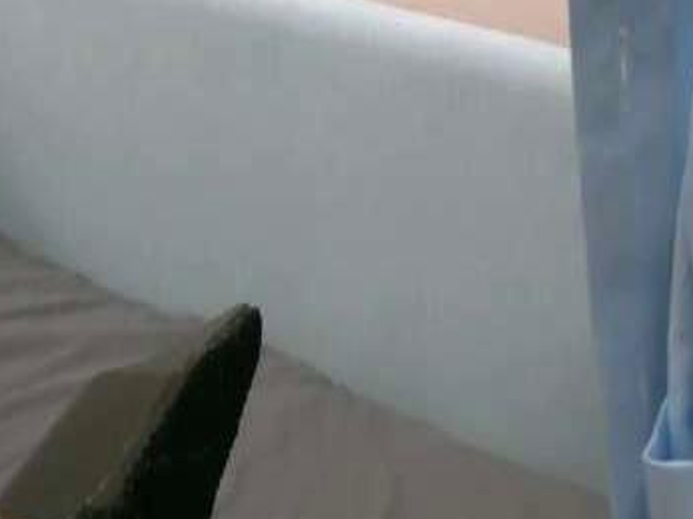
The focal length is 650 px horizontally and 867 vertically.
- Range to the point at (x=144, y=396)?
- 104 mm
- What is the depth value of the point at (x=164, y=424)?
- 99 mm
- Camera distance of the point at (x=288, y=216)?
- 718 mm
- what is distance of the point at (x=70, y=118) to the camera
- 832 mm
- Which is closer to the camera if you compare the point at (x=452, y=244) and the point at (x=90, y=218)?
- the point at (x=452, y=244)
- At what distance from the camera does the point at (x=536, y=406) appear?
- 622 mm
